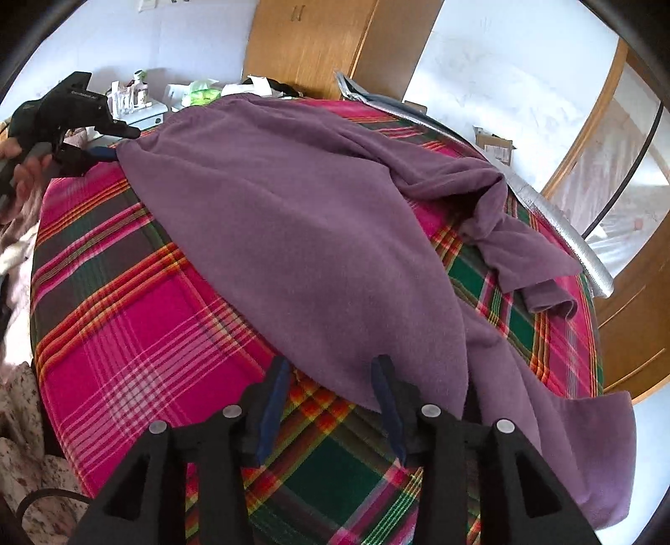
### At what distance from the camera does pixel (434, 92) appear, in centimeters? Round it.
104 cm

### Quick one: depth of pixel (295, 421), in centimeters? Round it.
11 cm

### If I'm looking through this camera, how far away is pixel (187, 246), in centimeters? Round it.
15 cm

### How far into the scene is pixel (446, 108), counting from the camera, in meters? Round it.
1.06 m

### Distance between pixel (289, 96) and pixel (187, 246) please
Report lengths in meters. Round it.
0.88 m

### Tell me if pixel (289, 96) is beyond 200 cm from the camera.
no

